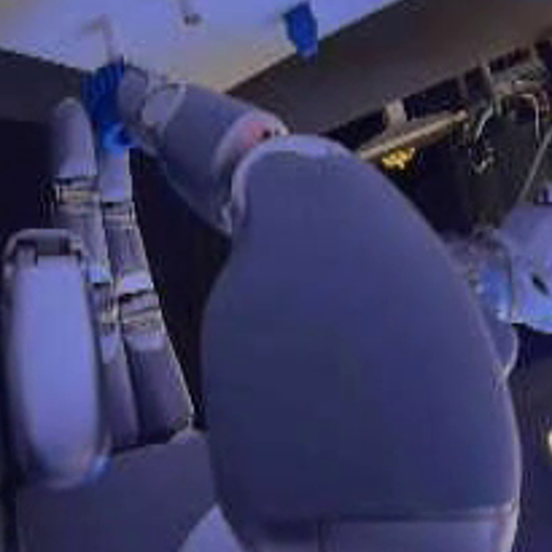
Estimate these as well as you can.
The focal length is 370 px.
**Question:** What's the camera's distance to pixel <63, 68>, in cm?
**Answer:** 16.9 cm

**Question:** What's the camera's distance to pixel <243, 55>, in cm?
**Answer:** 24.8 cm

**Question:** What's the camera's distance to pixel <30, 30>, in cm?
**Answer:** 12.3 cm

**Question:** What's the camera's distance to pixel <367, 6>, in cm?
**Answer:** 23.6 cm

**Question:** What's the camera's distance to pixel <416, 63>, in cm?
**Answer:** 42.6 cm

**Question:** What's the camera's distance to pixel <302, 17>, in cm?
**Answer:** 20.4 cm

